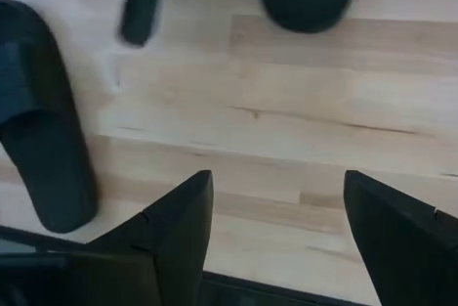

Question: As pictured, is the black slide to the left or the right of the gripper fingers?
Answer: Left.

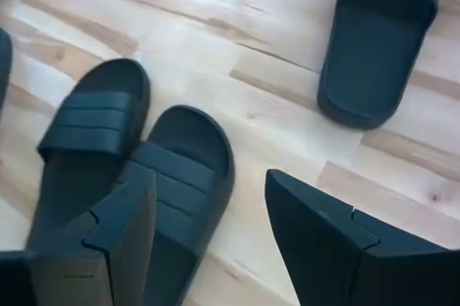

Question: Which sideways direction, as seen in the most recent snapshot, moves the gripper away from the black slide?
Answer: Left.

